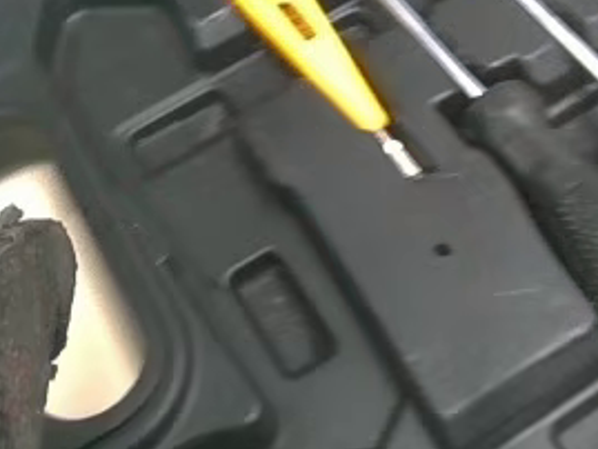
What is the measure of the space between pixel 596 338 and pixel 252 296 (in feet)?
0.252

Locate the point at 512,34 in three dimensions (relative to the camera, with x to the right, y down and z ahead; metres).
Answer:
(0.053, -0.048, 0.215)

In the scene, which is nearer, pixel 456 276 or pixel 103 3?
pixel 456 276

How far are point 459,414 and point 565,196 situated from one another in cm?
5.3

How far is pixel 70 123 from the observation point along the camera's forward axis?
22.0cm

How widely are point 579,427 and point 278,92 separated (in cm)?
10.9

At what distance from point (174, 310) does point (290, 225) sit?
1.41 inches

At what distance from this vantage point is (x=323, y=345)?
19.7 cm

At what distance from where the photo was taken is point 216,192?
218 mm

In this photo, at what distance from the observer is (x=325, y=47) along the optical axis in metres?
0.220

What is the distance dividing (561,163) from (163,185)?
9.7 cm

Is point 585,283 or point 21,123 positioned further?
point 21,123

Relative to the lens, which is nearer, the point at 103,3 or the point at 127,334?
the point at 127,334

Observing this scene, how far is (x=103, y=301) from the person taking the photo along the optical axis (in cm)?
21.3

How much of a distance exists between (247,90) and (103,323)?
70mm

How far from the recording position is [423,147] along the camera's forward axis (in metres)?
0.205

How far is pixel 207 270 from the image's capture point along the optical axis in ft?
0.683

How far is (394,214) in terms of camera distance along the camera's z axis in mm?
199

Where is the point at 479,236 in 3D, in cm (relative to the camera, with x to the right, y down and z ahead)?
(4.0, 0.2, 19.4)

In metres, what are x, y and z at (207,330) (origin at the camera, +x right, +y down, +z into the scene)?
(-0.020, 0.023, 0.193)

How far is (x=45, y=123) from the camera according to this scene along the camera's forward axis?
0.220 m
